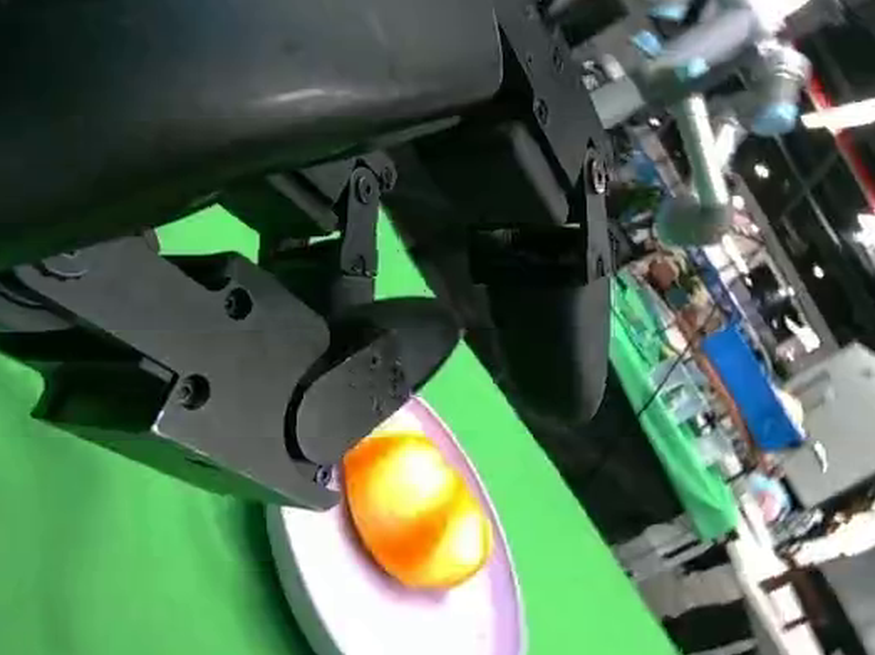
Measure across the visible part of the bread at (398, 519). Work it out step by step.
Physical size ≈ 6.4 cm
Edge pixels: (359, 543), (467, 479)
Size in pixels = √((467 − 359)² + (543 − 479)²) = 126 px
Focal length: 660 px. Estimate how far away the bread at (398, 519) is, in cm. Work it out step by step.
Distance = focal length × physical size / size in pixels = 660 × 6.4 / 126 = 33.5 cm
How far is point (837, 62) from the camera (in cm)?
528.9
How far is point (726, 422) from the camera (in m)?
1.131
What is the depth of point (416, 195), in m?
1.098
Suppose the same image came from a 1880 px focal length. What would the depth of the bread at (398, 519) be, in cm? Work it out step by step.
Distance = focal length × physical size / size in pixels = 1880 × 6.4 / 126 = 95.5 cm
